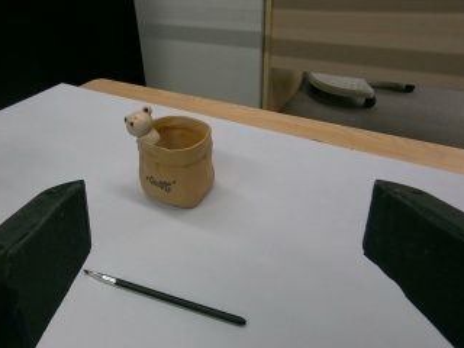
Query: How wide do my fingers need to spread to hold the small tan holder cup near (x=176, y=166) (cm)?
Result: 7.4 cm wide.
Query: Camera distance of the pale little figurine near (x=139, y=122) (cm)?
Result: The pale little figurine near (x=139, y=122) sits about 30.4 cm away.
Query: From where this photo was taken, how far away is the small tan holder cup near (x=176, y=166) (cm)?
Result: About 30.9 cm.
